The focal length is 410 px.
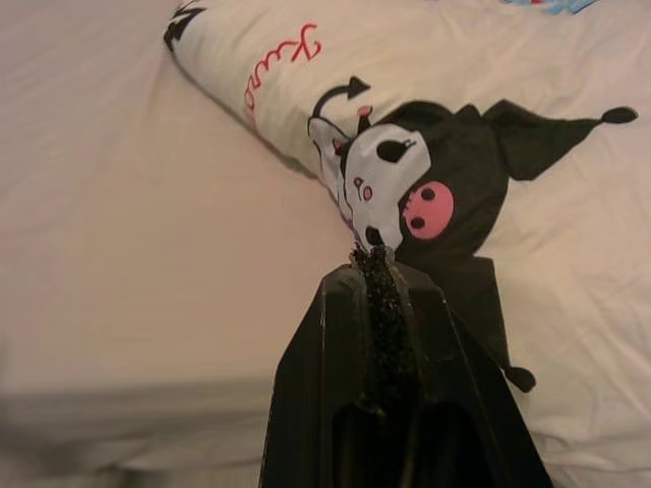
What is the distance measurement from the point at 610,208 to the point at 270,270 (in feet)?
0.823

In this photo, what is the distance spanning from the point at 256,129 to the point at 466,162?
226 millimetres

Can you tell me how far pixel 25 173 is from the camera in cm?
45.0

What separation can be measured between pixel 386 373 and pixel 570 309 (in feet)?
0.713

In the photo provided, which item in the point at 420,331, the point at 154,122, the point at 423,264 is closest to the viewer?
the point at 420,331

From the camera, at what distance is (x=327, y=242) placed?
1.204 ft

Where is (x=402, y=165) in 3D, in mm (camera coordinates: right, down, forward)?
(56, -54, 293)

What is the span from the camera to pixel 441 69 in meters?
0.318

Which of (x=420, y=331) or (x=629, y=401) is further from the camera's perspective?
(x=629, y=401)

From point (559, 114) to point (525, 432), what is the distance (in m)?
0.275

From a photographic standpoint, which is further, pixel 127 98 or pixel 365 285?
pixel 127 98

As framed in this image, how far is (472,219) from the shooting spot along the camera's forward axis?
268mm

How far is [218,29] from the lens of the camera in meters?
0.420

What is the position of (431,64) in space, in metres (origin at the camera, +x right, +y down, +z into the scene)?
(0.085, -0.139, 0.324)

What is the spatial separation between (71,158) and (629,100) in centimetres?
51.6

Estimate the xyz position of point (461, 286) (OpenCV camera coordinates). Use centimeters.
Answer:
(9.1, 3.0, 27.2)

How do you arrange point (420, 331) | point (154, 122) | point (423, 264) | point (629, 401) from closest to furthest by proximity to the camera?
point (420, 331) → point (629, 401) → point (423, 264) → point (154, 122)

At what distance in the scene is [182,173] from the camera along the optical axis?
1.404ft

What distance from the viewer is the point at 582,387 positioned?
0.234 metres

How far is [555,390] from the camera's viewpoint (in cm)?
24.1

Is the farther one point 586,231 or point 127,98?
point 127,98

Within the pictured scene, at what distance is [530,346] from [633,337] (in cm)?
5.1

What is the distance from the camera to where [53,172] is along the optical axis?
447 millimetres
